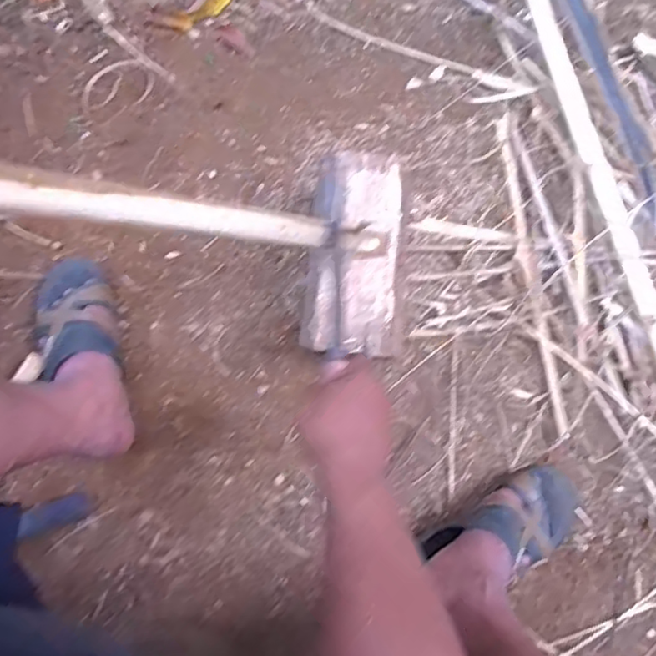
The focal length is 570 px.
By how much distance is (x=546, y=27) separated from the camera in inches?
31.32

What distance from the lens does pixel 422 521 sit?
2.548ft

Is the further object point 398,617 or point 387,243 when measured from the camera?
point 387,243

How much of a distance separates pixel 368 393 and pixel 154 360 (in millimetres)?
429

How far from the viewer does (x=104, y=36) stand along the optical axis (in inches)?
37.08

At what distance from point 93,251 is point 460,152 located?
1.865 ft

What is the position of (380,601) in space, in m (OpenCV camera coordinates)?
(0.036, 0.173, 0.375)

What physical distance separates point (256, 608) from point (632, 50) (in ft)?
3.21

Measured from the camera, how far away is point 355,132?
883 millimetres

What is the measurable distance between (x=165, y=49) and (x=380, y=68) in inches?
13.89

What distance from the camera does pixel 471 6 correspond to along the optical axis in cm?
91.0

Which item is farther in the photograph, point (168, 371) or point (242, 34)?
point (242, 34)

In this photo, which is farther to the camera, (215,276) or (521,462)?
(215,276)

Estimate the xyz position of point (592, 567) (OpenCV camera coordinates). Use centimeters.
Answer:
(34.9, 31.2, 74.1)

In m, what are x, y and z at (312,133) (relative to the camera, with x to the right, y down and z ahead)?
(-0.022, -0.308, 0.882)

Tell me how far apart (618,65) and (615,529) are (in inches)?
27.03

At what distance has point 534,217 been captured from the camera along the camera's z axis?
82.2 cm

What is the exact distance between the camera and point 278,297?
0.85 m

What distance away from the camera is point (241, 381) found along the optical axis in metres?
0.83

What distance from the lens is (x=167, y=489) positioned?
80.3 centimetres

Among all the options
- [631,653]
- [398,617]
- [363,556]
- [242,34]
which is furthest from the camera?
[242,34]

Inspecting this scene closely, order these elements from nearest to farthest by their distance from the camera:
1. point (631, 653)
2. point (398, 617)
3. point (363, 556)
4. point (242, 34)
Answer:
point (398, 617), point (363, 556), point (631, 653), point (242, 34)

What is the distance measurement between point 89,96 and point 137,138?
0.10 meters
